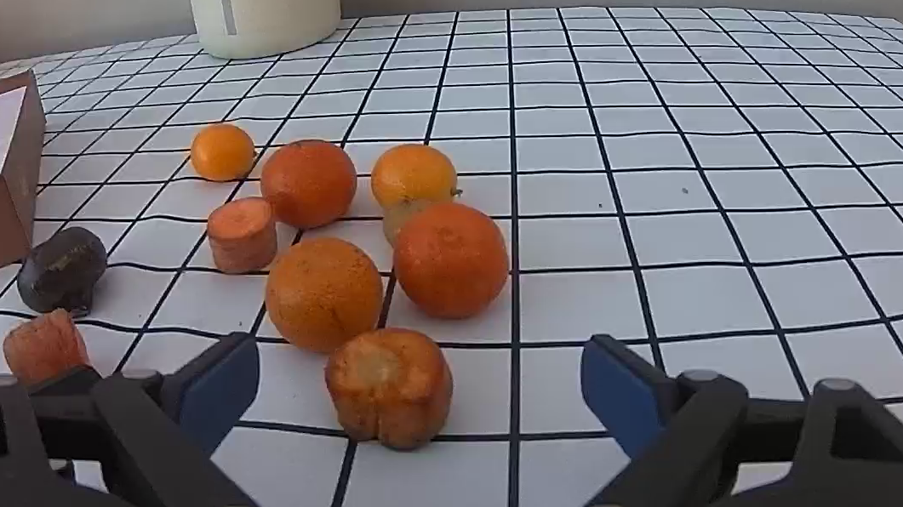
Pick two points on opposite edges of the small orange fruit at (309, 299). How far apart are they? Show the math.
Real size ≈ 3.8 cm
Endpoints: (272, 320), (374, 264)
Size in the image = √((374 − 272)² + (320 − 264)²) = 116 px
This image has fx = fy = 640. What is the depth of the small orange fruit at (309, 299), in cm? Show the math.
Depth = focal length × real size ÷ size in the image = 640 × 3.8 ÷ 116 = 21.0 cm
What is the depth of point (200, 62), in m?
0.529
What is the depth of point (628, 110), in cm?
36.4
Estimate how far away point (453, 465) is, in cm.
16.7
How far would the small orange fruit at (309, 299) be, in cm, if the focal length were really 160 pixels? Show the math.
Depth = focal length × real size ÷ size in the image = 160 × 3.8 ÷ 116 = 5.2 cm
